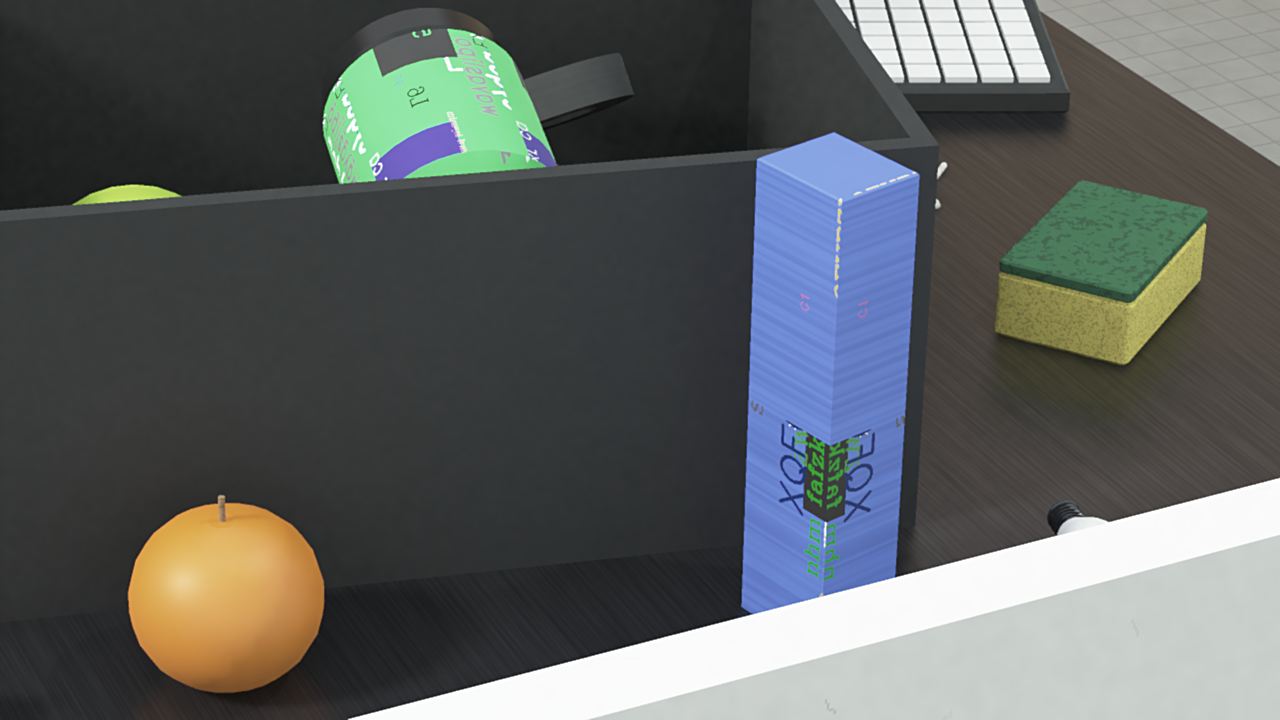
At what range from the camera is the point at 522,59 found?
146.1 cm

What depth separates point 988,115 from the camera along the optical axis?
168.1 centimetres

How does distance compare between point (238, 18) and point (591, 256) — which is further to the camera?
point (238, 18)

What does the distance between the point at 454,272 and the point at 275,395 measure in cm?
8.3

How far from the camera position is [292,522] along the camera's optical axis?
125.5 cm

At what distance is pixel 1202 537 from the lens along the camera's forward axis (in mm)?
715

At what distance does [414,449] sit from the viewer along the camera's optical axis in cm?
125.2

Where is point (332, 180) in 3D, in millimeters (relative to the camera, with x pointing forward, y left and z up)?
(1469, 139, 81)

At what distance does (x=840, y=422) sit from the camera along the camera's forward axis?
1187 mm

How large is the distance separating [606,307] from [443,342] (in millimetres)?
64

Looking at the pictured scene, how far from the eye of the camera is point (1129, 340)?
1436 mm

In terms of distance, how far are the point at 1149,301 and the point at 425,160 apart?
38.9cm

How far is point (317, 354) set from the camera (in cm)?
122.3

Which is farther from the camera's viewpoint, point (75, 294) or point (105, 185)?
point (105, 185)

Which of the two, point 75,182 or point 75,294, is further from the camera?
point 75,182

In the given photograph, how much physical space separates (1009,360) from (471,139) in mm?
332

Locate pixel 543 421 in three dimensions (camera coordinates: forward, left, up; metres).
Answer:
(1.258, 0.037, -0.024)
